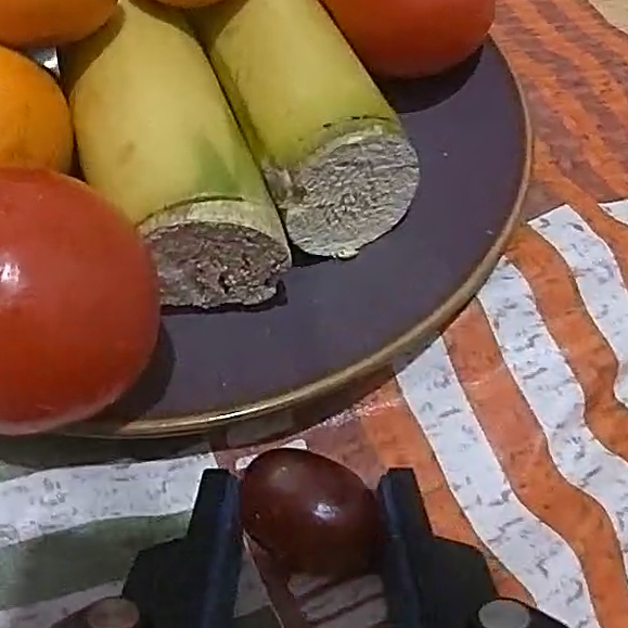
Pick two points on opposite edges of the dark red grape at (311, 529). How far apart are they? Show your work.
Real span ≈ 2.3 cm
Edges: (311, 451), (311, 577)
Apparent span = 577 - 451 = 126 px
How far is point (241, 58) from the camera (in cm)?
15.0
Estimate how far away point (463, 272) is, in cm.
13.9
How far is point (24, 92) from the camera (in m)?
0.125
